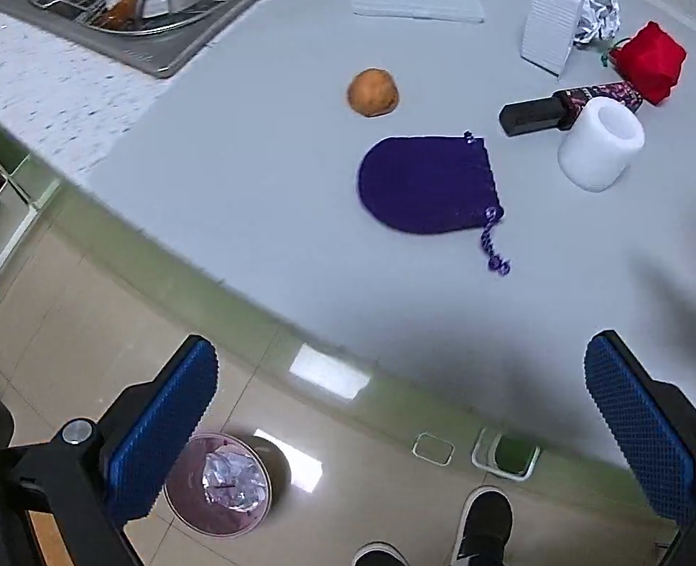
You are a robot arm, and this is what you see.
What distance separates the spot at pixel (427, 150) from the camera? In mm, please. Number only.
240
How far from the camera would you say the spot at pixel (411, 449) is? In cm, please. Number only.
96.3
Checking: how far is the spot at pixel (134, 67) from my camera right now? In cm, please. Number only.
26.6
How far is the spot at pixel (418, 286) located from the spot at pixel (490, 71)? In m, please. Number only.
0.177
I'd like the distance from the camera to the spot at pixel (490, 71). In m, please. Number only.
0.280
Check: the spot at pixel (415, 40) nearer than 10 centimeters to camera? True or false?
False
